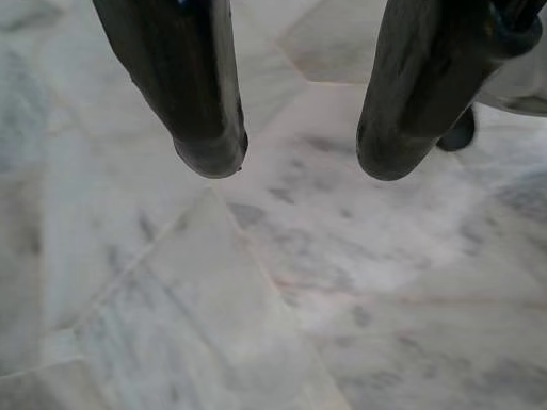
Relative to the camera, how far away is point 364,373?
60.9 centimetres

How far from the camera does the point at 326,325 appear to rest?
2.034 feet

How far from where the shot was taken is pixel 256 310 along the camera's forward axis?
0.642 meters

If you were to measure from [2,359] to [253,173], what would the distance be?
0.607 m

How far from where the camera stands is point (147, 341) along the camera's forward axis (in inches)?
26.86

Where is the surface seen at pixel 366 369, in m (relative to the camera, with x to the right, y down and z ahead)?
(0.134, 0.235, 0.608)

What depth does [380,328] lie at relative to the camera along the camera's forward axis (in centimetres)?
60.4

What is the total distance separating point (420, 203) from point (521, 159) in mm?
152

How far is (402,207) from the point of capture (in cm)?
59.6

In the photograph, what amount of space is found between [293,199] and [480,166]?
0.883 feet

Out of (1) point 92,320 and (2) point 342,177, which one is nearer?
(2) point 342,177

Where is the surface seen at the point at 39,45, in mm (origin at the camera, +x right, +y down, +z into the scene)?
(-446, -307, 816)

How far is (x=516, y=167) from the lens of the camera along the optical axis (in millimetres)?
563

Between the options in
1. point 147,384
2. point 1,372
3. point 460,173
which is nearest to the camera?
point 460,173

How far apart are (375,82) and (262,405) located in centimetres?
64.8

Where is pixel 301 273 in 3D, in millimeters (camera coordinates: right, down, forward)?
(42, 100, 627)

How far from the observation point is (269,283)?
63.8 cm

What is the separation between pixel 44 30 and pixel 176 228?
1.622 ft

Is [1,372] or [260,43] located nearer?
[260,43]

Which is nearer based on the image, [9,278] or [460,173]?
[460,173]

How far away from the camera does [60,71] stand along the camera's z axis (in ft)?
2.603

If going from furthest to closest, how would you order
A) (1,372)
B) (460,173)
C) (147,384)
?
1. (1,372)
2. (147,384)
3. (460,173)

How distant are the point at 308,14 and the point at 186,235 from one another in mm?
384
